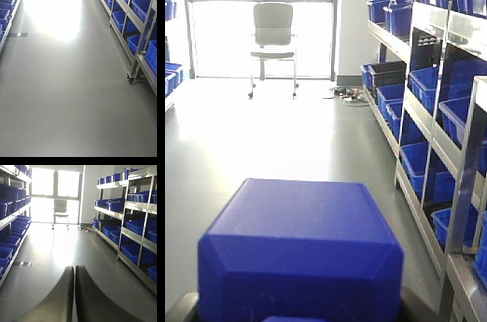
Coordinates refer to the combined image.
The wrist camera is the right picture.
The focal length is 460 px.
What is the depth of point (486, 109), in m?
1.05
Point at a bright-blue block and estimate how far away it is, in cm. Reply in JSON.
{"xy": [298, 279], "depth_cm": 9.3}
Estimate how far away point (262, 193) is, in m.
0.13
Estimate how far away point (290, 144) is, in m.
3.44
